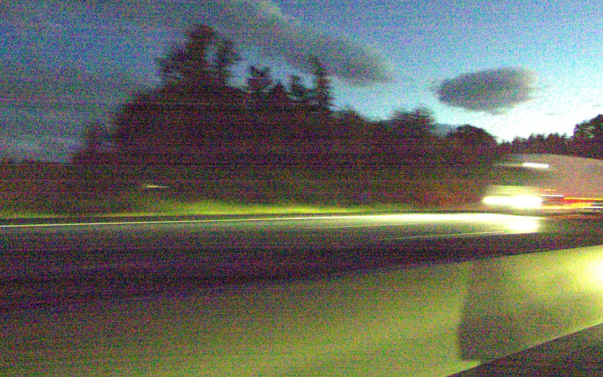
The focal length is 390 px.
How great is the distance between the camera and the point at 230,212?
2227cm

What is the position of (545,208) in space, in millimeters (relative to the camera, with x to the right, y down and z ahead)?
(16571, 1291, 27892)

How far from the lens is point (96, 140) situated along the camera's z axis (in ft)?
141

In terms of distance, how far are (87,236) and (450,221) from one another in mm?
16610

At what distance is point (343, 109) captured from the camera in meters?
68.2

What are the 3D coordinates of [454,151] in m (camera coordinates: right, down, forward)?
(26.59, -6.15, 70.69)

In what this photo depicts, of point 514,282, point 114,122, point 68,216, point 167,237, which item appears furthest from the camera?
point 114,122

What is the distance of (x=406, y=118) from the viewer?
2640 inches

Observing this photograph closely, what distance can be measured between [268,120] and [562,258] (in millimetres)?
46656

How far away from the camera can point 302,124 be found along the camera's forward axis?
53528 mm

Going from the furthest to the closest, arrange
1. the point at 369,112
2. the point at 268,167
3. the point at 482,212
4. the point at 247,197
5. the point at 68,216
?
1. the point at 369,112
2. the point at 268,167
3. the point at 482,212
4. the point at 247,197
5. the point at 68,216

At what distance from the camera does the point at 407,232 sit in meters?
14.9

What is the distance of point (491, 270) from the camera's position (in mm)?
3936

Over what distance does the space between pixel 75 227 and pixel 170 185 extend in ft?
41.1

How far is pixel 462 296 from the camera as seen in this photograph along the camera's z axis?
144 inches

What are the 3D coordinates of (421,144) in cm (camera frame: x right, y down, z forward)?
(1978, -691, 6643)

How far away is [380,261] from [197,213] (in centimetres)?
1667

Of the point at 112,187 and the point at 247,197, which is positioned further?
the point at 247,197

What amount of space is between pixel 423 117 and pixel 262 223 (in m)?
58.1

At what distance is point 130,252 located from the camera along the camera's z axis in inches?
350

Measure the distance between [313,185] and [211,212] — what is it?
1237 centimetres

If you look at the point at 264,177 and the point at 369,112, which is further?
the point at 369,112

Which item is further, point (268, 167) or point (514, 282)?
point (268, 167)
